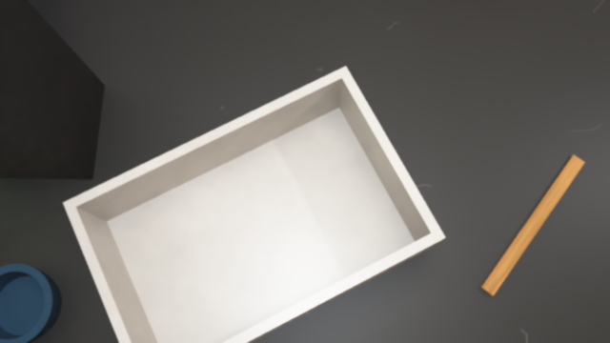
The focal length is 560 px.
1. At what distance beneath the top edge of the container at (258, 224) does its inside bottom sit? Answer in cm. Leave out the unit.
4.8
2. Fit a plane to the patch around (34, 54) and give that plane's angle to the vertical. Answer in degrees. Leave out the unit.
0
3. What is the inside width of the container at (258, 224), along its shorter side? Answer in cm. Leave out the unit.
10.4
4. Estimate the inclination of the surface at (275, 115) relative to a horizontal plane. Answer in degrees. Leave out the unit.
89
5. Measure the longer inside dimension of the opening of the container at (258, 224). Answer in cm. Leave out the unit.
16.9
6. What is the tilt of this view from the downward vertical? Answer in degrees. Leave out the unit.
15
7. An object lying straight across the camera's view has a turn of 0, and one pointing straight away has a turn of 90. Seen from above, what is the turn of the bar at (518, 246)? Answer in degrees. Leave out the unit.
52
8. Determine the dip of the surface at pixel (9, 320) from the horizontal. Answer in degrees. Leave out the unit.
0
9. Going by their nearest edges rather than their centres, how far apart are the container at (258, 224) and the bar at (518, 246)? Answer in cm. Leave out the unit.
3.9
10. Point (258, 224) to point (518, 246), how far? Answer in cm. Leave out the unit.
16.5
